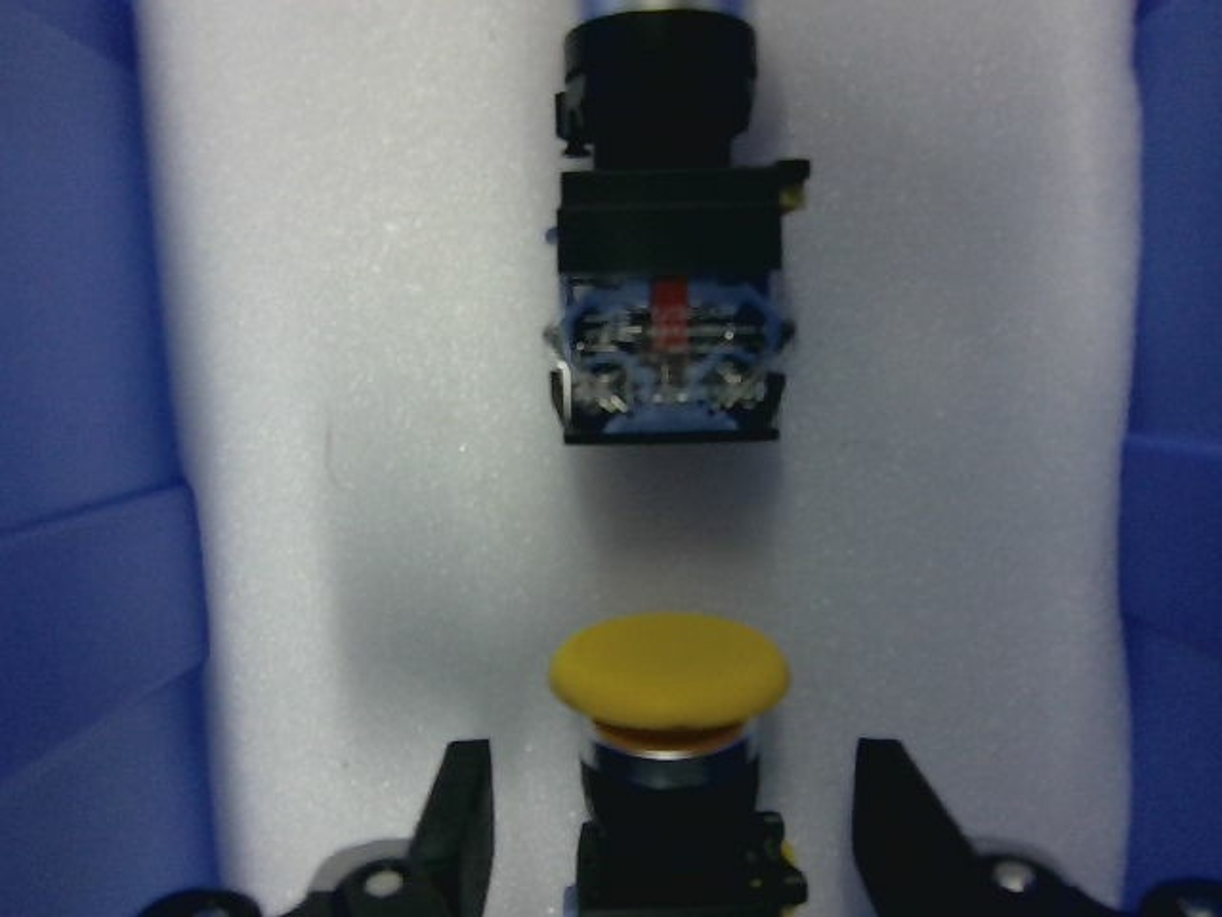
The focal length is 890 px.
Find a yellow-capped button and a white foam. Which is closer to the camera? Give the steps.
Yellow-capped button: pixel (659, 669), depth: about 13.9 cm
White foam: pixel (409, 539), depth: about 16.1 cm
Comparison: 13.9 < 16.1
Closer to the camera: yellow-capped button
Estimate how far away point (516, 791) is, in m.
0.17
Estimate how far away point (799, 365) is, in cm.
15.9
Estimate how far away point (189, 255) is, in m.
0.15
